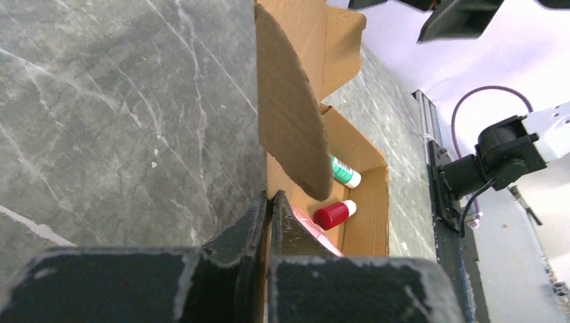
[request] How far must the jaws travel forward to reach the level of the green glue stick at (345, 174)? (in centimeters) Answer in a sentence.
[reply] Looking down the gripper's axis, the fingertips are behind the green glue stick at (345, 174) by 11.1 centimeters.
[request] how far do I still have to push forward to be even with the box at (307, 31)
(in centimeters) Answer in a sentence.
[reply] For the fingertips to be even with the box at (307, 31), the arm must advance 9.8 centimeters.
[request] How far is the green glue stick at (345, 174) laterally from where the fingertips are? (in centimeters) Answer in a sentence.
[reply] Lining my fingers up with the green glue stick at (345, 174) takes a sideways move of 7.1 centimeters right.
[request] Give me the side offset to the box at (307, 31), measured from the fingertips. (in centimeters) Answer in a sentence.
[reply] I need to move sideways to line up with the box at (307, 31), and the move is 2.0 centimeters right.
